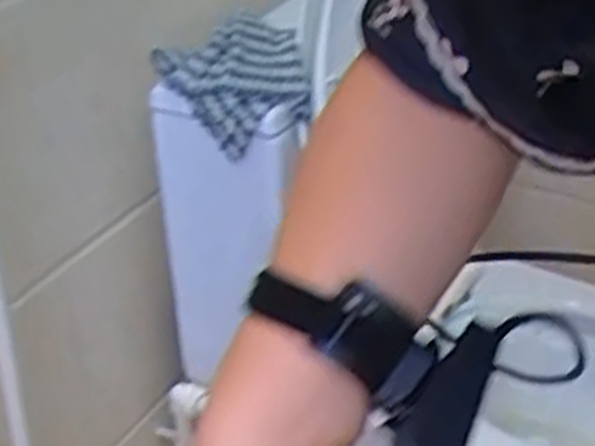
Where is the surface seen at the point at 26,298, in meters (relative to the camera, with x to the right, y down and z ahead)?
(-0.281, 0.078, 1.000)

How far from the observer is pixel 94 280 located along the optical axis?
1095 millimetres

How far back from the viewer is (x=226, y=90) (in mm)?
903

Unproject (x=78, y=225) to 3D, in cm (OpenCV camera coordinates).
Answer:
(-23.1, 0.3, 102.3)

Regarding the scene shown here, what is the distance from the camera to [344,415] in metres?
0.401

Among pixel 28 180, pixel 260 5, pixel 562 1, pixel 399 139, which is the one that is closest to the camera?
pixel 562 1

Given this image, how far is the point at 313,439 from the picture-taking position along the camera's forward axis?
1.297 ft

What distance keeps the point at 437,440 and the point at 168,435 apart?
0.922 m

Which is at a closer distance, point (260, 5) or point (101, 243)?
point (101, 243)

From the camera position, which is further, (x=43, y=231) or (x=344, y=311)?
(x=43, y=231)

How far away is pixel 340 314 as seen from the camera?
1.299 ft

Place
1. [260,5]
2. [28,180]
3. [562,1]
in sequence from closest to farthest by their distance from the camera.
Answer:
[562,1] → [28,180] → [260,5]

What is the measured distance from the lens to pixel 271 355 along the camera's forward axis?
395 mm

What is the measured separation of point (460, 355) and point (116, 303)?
80.9cm

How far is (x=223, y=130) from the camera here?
93.2 centimetres

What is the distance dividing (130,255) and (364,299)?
0.781 m

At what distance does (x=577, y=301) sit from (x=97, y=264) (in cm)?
55.8

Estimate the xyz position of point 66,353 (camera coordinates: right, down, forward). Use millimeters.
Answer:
(-272, 153, 1138)

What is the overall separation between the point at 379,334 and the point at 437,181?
0.225ft

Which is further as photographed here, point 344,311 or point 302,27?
point 302,27

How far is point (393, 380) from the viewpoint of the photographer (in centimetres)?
40.8

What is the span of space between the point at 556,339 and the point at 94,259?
571 millimetres

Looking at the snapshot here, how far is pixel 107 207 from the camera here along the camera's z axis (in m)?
1.065
